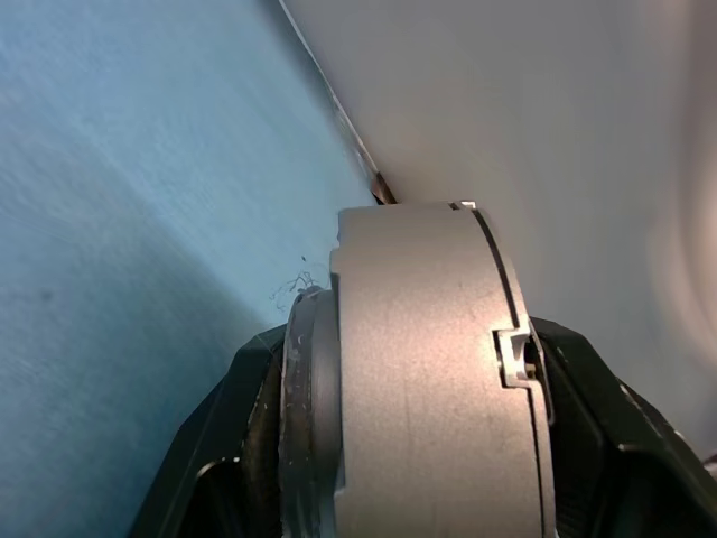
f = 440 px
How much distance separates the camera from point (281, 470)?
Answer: approximately 71 millimetres
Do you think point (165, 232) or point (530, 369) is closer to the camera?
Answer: point (530, 369)
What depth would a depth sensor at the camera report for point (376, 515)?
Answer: approximately 61 millimetres
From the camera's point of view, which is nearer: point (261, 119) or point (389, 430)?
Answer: point (389, 430)
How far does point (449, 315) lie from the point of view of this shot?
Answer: approximately 71 millimetres
